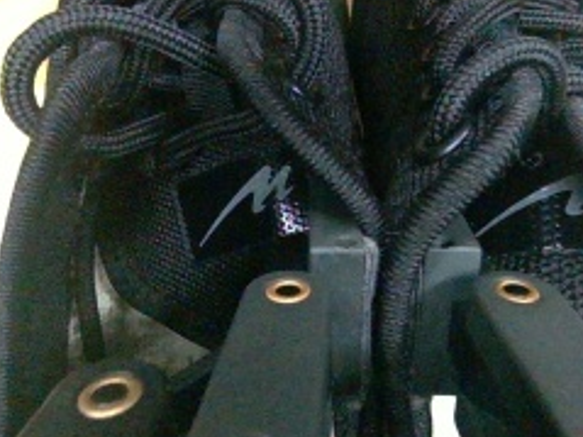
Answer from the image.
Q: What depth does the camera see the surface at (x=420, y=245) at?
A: ~3in
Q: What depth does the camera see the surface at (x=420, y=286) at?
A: ~3in
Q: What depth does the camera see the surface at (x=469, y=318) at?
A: ~3in
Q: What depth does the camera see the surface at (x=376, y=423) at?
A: ~3in
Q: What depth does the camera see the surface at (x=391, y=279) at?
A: ~3in
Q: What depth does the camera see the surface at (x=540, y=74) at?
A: ~3in
